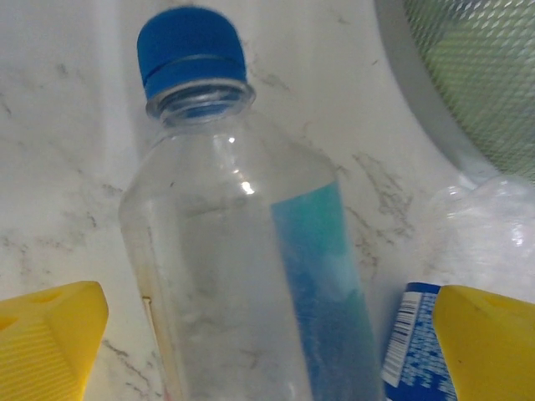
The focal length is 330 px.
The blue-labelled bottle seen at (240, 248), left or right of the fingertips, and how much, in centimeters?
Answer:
I'd say 1.1 centimeters left.
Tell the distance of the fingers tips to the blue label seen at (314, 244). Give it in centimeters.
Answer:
The blue label seen at (314, 244) is 4.1 centimeters away.
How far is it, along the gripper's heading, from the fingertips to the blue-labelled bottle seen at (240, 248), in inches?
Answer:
Close to 1.1 inches.
